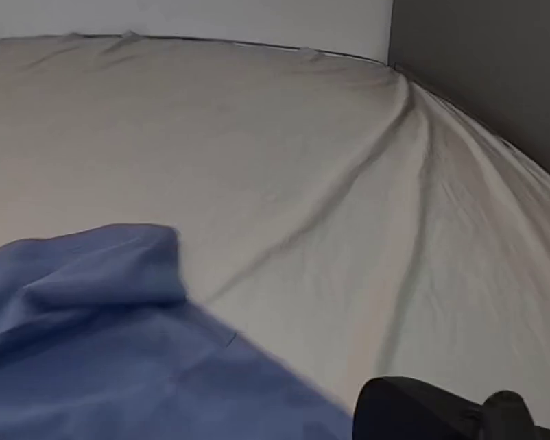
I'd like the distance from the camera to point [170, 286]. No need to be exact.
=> Roughly 26 cm
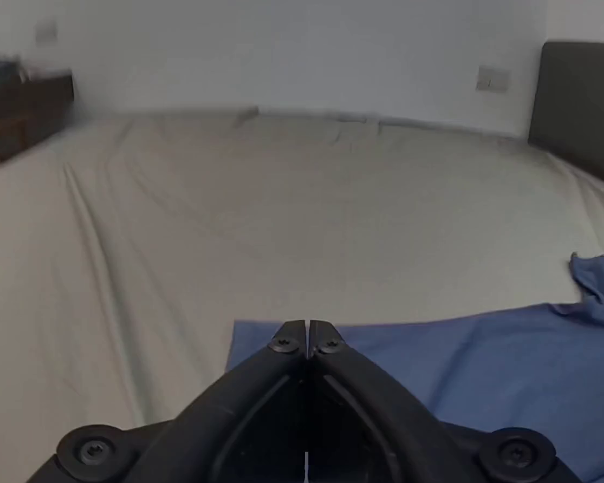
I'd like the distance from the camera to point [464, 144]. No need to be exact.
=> Roughly 94 cm
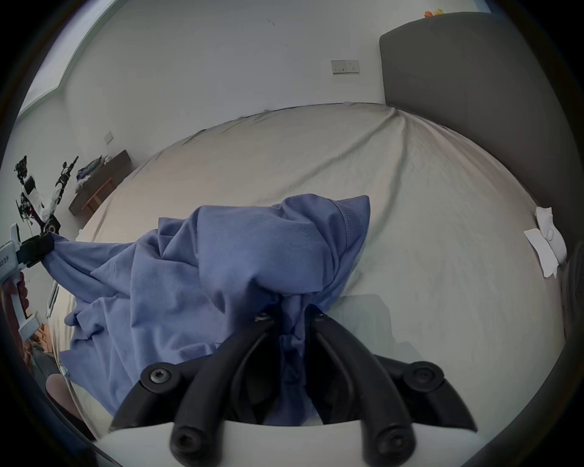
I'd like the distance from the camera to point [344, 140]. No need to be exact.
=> Roughly 34 cm
